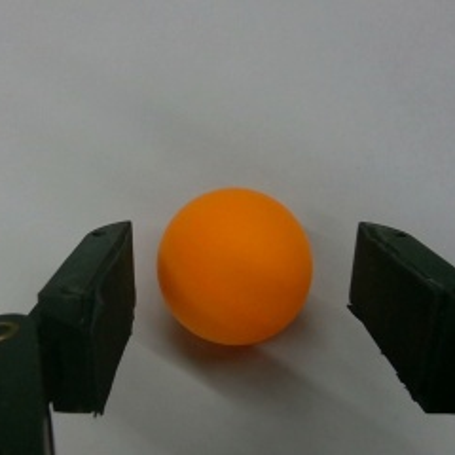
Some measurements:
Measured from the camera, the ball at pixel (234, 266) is 9.9 cm away.
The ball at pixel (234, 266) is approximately 3.9 cm in width.
